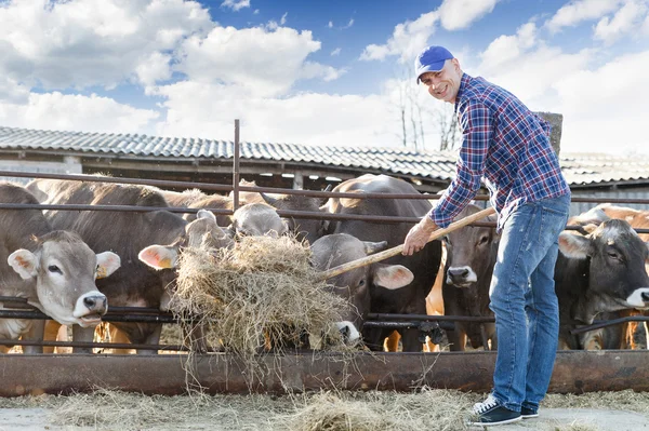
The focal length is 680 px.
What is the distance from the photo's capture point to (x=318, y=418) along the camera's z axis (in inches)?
135

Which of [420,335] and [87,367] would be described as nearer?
[87,367]

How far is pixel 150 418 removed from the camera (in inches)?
148

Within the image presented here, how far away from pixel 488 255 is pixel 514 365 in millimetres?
2425

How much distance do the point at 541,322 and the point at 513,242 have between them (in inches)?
22.9

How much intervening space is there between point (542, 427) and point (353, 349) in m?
1.24

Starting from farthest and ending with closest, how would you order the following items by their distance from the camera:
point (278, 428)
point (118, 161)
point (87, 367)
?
point (118, 161) > point (87, 367) > point (278, 428)

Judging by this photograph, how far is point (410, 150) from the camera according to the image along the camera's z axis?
670 inches

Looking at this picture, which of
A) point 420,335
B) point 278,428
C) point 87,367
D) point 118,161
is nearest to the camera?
point 278,428

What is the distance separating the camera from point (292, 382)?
4281 millimetres

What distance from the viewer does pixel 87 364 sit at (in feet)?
13.8

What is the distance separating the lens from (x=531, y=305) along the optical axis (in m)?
4.09

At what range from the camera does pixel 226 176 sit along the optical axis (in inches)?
529

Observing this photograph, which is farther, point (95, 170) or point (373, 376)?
point (95, 170)

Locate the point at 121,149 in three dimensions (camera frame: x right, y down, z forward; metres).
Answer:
(-3.77, -1.23, 12.67)

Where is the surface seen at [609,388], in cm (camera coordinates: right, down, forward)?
(196, 119, 468)

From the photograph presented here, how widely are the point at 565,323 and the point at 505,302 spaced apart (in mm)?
2626

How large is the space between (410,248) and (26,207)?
2.95 m

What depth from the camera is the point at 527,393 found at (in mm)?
3979

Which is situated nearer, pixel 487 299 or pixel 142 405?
pixel 142 405

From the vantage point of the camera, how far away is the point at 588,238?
5.81 m

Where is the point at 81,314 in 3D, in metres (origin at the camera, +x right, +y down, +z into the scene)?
(-1.68, 0.69, 4.72)

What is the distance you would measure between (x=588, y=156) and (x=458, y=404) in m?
17.3
